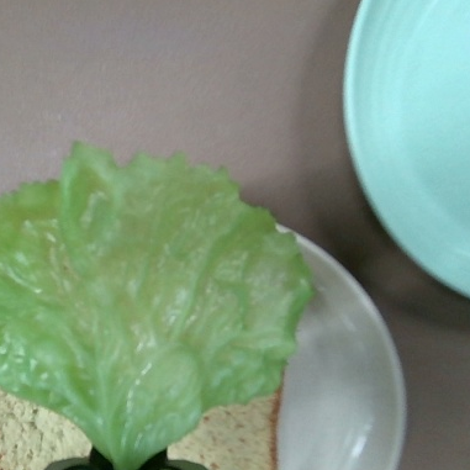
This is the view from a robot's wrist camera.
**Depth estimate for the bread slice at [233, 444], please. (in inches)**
9.1 inches

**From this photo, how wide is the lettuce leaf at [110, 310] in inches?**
3.3 inches

